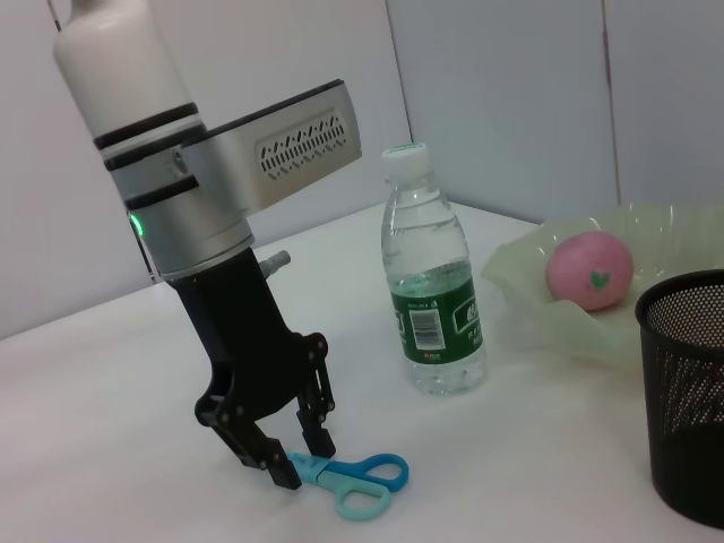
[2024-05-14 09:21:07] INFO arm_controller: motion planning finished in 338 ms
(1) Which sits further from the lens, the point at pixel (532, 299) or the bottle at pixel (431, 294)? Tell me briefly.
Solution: The point at pixel (532, 299) is more distant.
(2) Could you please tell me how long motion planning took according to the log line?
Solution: Motion planning took 338 ms.
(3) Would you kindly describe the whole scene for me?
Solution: A white and silver robot arm with a black gripper is positioned over a pair of blue and teal scissors on a white tabletop. A clear bottle with a green label stands behind the scissors, and to the right are a pale green wavy-edged dish holding a pink round object and a black mesh container. Plain, light-coloured panels form the background.
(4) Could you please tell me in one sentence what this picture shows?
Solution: A robot arm with a black gripper reaches down to a pair of blue scissors on a white table, with a water bottle, a pink round object and a black mesh container nearby.
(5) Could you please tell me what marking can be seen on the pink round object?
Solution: It has a small green heart-shaped marking.
